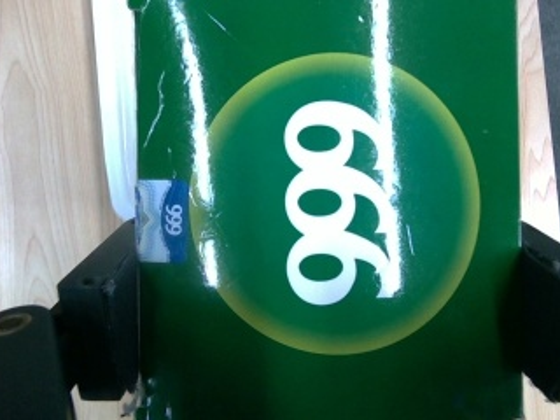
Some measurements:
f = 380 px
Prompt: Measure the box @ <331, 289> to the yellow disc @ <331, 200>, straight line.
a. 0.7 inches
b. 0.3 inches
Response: a

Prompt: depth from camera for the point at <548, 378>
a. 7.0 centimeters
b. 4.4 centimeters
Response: a

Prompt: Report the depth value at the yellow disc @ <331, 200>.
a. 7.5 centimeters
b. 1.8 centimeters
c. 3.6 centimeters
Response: a

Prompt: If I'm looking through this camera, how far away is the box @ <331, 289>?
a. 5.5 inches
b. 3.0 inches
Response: b

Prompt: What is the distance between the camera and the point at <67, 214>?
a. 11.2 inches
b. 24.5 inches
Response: a

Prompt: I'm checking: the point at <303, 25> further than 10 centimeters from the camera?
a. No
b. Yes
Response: a

